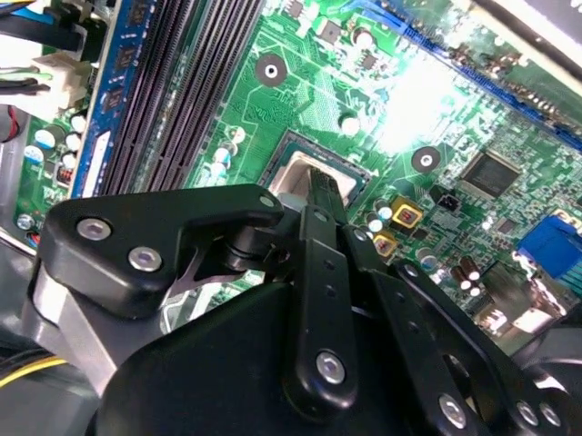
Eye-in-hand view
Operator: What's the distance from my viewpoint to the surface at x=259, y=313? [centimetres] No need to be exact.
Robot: It's about 8 centimetres away.
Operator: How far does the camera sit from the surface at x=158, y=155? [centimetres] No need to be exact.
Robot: I'd estimate 15 centimetres.
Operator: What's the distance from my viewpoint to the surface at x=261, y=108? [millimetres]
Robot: Close to 147 millimetres.
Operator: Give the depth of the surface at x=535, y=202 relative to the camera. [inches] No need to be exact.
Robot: The surface at x=535, y=202 sits about 7 inches away.
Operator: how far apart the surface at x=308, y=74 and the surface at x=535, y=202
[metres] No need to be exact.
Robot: It comes to 0.12 metres.
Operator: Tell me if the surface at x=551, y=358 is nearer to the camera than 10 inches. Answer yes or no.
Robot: yes
